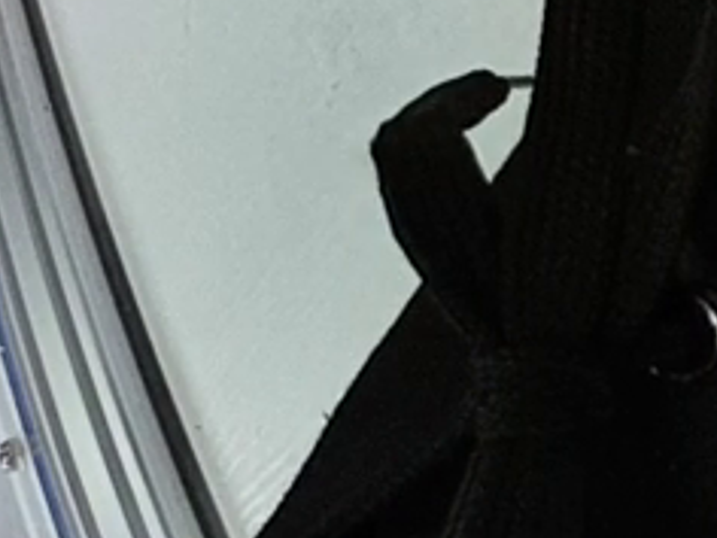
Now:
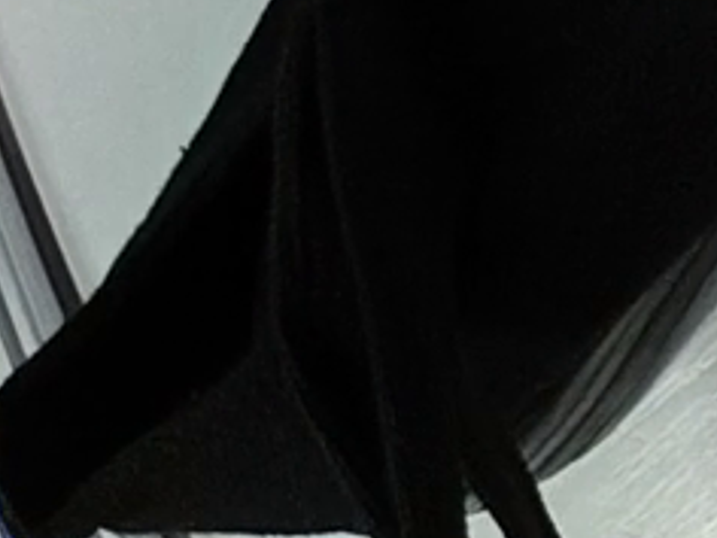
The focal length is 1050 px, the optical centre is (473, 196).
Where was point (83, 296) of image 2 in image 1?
[185, 420]
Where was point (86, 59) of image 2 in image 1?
[195, 194]
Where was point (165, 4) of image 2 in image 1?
[281, 166]
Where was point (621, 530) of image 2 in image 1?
out of view
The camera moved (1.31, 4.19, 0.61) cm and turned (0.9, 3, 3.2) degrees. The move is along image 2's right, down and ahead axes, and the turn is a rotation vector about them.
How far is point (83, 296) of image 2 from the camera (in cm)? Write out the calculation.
Same point in image 1: (185, 420)
Lens distortion: too large to triangulate
Depth: about 25.4 cm
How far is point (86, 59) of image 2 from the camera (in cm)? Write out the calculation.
Same point in image 1: (195, 194)
Lens distortion: too large to triangulate
Depth: about 24.9 cm
